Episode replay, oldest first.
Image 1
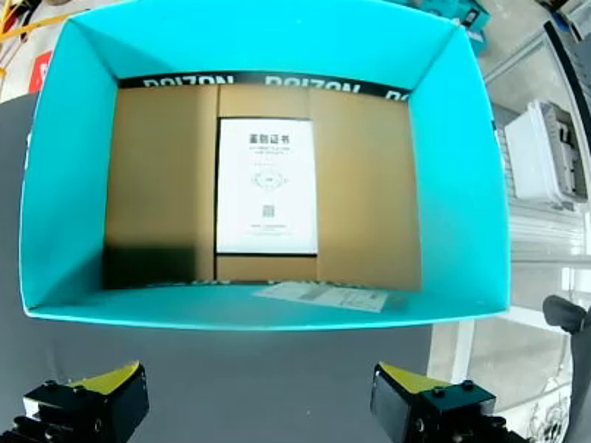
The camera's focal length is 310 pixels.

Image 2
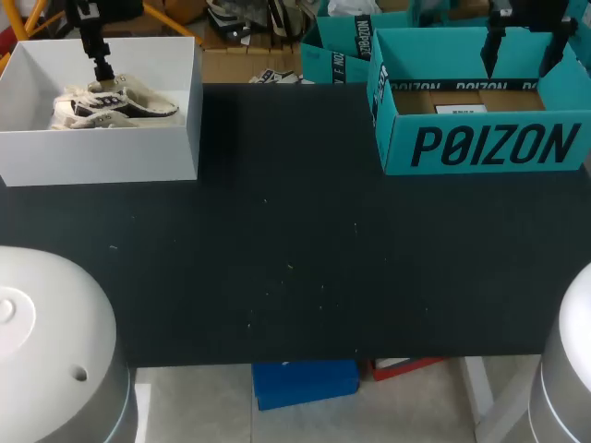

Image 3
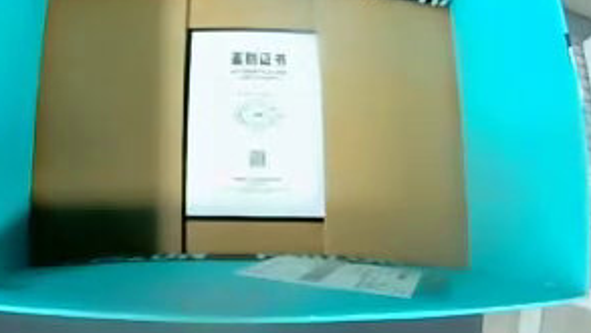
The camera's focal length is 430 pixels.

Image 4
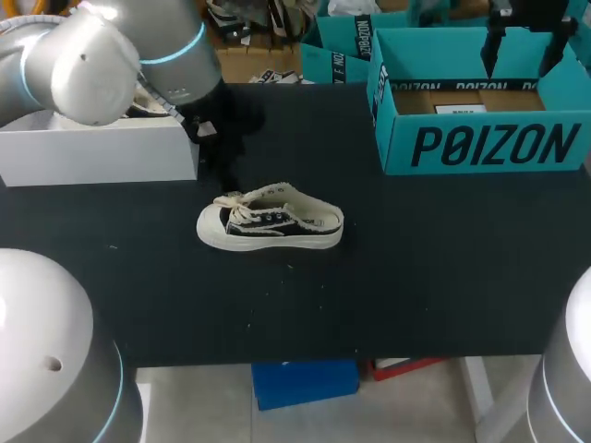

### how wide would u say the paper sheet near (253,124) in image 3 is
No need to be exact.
11 cm

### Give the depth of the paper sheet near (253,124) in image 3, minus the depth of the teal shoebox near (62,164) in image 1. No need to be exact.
11 cm

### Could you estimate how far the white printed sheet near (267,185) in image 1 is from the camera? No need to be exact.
35 cm

